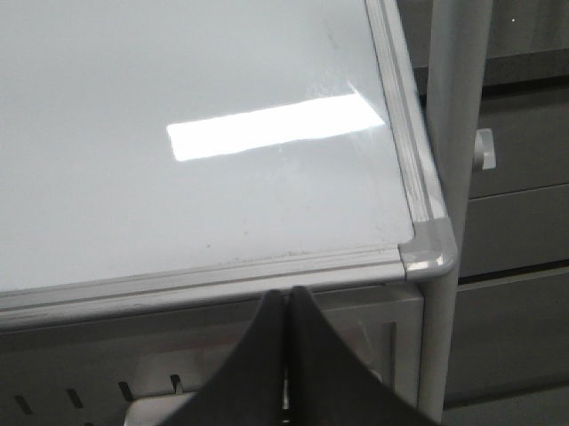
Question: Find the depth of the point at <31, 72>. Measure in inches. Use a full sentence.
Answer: The estimated depth of the point at <31, 72> from the camera is 11.1 in.

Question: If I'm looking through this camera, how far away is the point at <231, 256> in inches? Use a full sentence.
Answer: Along the camera's viewing axis, the point at <231, 256> is 9.8 in out.

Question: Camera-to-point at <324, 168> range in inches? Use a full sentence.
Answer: Looking through the camera, the point at <324, 168> is about 10.5 in away.

